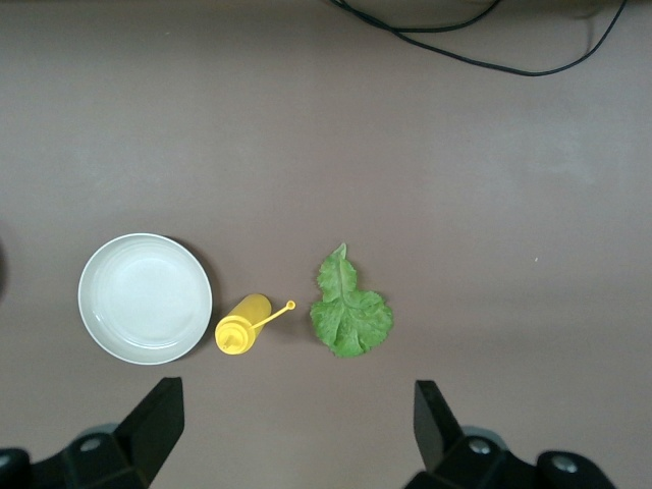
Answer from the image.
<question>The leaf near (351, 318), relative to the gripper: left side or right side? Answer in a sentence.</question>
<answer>Horizontally, the leaf near (351, 318) is offset from the gripper to the right.</answer>
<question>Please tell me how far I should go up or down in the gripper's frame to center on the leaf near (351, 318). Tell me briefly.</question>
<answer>It's 0.098 m down in the gripper's frame.</answer>
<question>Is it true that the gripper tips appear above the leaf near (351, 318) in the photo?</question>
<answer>No.</answer>
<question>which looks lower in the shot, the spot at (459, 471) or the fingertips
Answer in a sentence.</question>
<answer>The spot at (459, 471) is lower in the shot.</answer>
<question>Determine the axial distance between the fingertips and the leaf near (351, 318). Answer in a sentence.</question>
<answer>Measured along the approach axis, the fingertips are short of the leaf near (351, 318) by 0.422 m.</answer>
